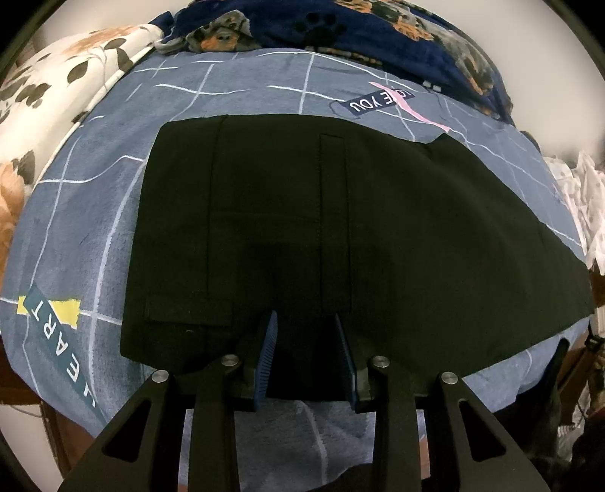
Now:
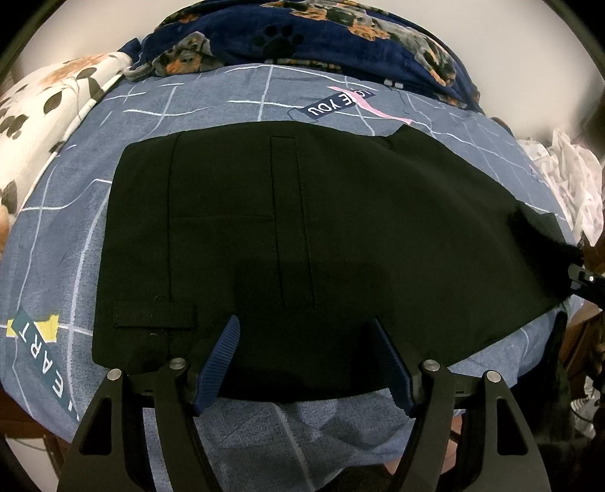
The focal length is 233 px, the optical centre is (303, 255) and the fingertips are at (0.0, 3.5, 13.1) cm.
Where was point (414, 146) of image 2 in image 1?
[451, 156]
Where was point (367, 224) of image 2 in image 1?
[406, 234]
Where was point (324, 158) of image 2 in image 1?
[372, 163]
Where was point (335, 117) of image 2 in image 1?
[376, 115]
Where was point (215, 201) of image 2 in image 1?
[261, 197]
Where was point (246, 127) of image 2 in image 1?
[294, 120]
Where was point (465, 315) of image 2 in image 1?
[481, 332]
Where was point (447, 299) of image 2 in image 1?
[467, 314]
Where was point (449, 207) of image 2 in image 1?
[479, 224]
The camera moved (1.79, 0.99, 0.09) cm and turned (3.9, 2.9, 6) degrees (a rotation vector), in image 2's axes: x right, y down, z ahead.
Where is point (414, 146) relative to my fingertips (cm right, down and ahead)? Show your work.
In image 1: (451, 156)
Lens distortion: too large to triangulate
Estimated depth ≈ 20.8 cm
Right of the camera ≈ 11.8 cm
Down from the camera ≈ -11.6 cm
From the fingertips = (right, down, depth) − fingertips = (11.8, -11.6, 20.8) − (0.0, 3.5, 13.1) = (11.8, -15.1, 7.7) cm
If I closed now, would that point be between the fingertips? no
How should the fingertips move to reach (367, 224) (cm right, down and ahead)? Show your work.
In image 1: (406, 234)
Lens distortion: too large to triangulate
Estimated depth ≈ 14.1 cm
Right of the camera ≈ 4.0 cm
Down from the camera ≈ -2.0 cm
From the fingertips = (right, down, depth) − fingertips = (4.0, -2.0, 14.1) − (0.0, 3.5, 13.1) = (4.0, -5.5, 1.0) cm
If I closed now, would that point be between the fingertips? no
